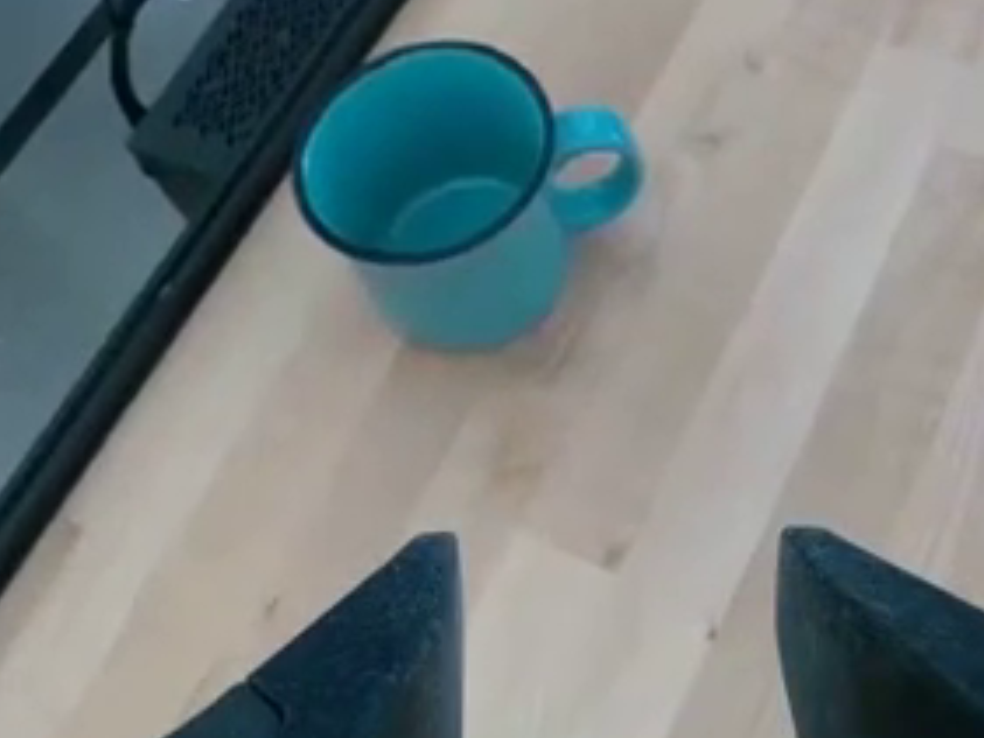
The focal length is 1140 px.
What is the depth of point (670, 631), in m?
0.459
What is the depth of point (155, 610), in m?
0.502
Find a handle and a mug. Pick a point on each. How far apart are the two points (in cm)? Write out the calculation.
Handle: at (586, 127), depth ≈ 48.2 cm
Mug: at (439, 194), depth ≈ 53.8 cm
Difference in the image plane ≈ 6.9 cm
Depth difference = 53.8 - 48.2 = 5.6 cm
Distance = √(difference in the image plane² + depth difference²) = √(6.9² + 5.6²) = 8.9 cm
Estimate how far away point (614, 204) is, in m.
0.523
